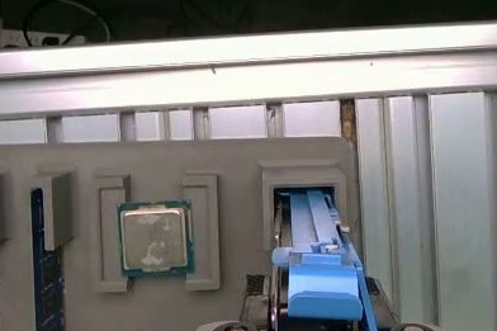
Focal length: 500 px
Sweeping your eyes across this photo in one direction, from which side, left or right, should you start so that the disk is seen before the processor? right
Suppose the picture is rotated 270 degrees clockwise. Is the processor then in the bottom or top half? bottom
